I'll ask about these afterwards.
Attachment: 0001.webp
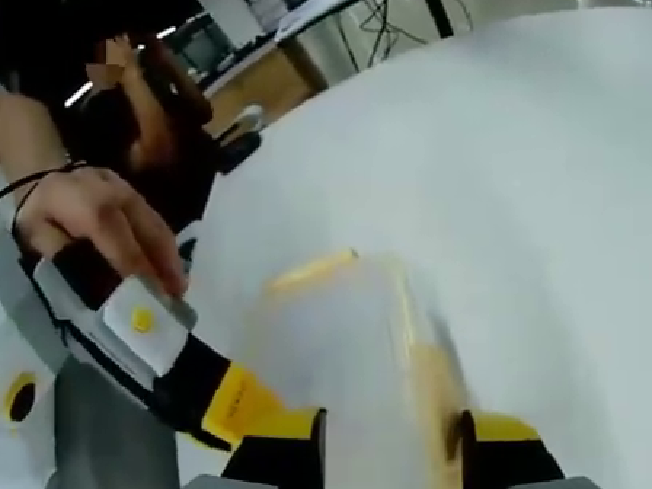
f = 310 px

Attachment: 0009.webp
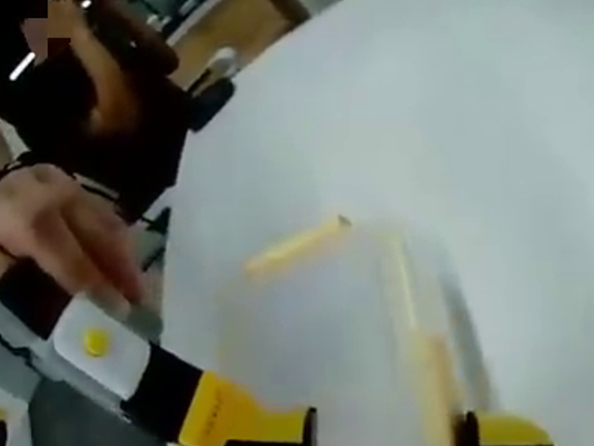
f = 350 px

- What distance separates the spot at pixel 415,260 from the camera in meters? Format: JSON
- {"answer_m": 0.196}
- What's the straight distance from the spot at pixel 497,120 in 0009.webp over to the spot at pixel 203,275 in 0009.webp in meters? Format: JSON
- {"answer_m": 0.293}
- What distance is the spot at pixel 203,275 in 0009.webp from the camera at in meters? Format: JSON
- {"answer_m": 0.341}
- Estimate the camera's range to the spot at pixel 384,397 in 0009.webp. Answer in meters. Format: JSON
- {"answer_m": 0.175}
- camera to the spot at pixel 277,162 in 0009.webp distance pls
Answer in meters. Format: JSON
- {"answer_m": 0.334}
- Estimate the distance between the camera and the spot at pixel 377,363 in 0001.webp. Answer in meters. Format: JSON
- {"answer_m": 0.194}
